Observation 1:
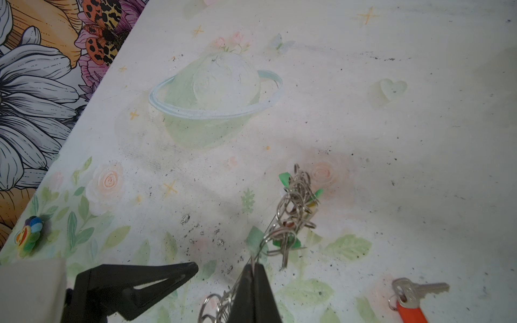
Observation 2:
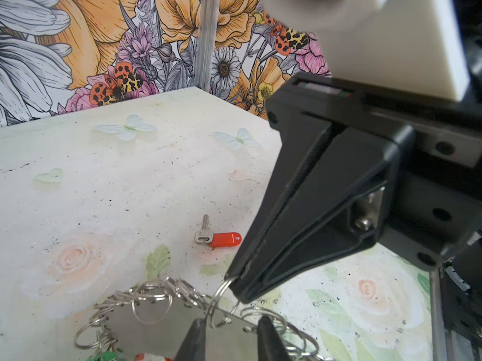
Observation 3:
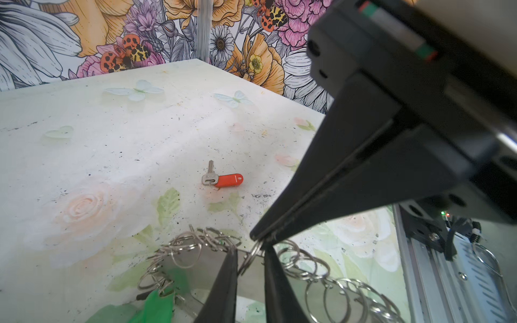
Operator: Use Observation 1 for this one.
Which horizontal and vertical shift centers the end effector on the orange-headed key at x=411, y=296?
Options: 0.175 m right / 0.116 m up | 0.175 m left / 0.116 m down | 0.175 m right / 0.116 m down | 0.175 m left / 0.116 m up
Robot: 0.175 m right / 0.116 m down
